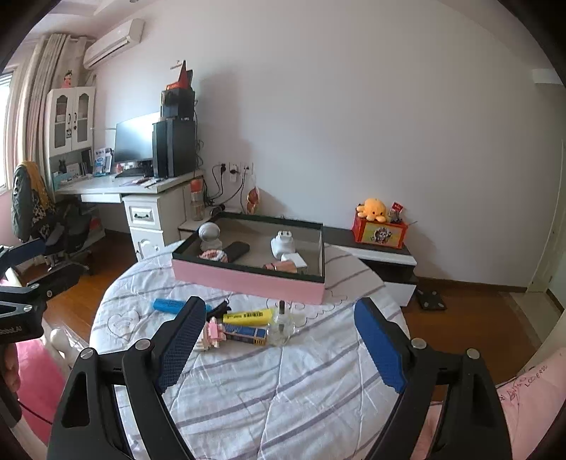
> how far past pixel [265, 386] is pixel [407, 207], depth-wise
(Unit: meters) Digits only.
1.12
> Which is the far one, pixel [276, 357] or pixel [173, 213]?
pixel [173, 213]
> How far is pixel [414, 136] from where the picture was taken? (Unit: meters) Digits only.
1.13
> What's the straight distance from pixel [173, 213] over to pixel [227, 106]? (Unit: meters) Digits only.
0.81
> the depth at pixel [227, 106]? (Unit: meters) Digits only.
1.25
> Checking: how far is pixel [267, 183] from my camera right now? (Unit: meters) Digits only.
1.45
